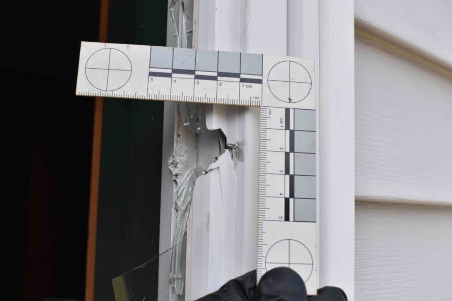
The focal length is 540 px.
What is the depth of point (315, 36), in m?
0.250
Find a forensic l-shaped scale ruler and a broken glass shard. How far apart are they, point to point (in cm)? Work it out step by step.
Forensic l-shaped scale ruler: pixel (235, 89), depth ≈ 23.2 cm
Broken glass shard: pixel (182, 228), depth ≈ 26.1 cm
Difference in the image plane ≈ 6.9 cm
Depth difference = 26.1 - 23.2 = 2.9 cm
Distance = √(difference in the image plane² + depth difference²) = √(6.9² + 2.9²) = 7.5 cm
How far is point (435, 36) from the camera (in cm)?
32.7
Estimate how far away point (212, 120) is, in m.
0.244
